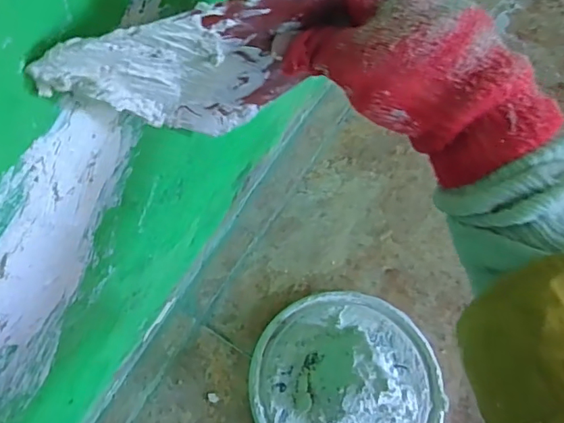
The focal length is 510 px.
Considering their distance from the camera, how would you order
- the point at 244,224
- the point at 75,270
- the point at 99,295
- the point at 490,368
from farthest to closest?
the point at 244,224 > the point at 99,295 > the point at 75,270 > the point at 490,368

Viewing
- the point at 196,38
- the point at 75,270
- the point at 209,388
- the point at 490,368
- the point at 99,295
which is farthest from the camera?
the point at 209,388

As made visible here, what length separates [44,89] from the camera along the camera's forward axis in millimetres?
211

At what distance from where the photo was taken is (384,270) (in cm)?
55.3

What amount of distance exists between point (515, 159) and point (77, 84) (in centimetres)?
18.8

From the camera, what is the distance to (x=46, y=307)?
0.308 meters

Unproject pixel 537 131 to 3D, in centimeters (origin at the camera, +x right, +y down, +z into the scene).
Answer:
(10.6, -3.4, 22.0)

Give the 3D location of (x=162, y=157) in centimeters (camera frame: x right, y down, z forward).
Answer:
(-8.4, -3.8, 34.8)

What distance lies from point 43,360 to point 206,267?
22.7 cm

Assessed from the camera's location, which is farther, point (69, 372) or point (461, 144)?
point (69, 372)

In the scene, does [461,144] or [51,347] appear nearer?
[461,144]

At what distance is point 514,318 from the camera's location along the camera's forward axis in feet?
0.746

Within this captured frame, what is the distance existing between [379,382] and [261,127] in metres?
0.255

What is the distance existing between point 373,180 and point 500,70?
37.6 centimetres

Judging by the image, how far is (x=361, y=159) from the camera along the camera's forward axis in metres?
0.611

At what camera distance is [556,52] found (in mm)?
678

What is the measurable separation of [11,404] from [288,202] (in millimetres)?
344

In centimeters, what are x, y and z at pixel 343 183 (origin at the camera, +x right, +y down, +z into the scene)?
(7.0, -3.3, 59.6)

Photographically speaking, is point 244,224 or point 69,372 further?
point 244,224

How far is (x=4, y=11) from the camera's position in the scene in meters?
0.181

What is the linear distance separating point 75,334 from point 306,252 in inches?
10.59

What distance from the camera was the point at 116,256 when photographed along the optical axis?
0.360 m

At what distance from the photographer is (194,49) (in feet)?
0.729
